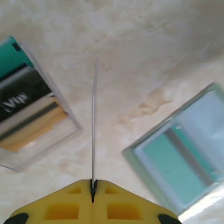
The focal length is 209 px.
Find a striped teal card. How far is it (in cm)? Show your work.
Position in the image: (167, 167)
Edge pixels: (156, 137), (200, 194)
Size in pixels = sqrt((200 - 156)^2 + (194 - 137)^2) = 72 px
True size ≈ 8.8 cm
Depth = focal length * true size / size in pixels = 209 * 8.8 / 72 = 25.5 cm
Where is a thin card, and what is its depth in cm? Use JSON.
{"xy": [94, 124], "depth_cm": 28.1}
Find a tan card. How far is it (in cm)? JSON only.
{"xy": [29, 127], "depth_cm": 24.8}
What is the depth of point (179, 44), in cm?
29.2
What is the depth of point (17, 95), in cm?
23.9
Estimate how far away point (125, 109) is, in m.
0.282
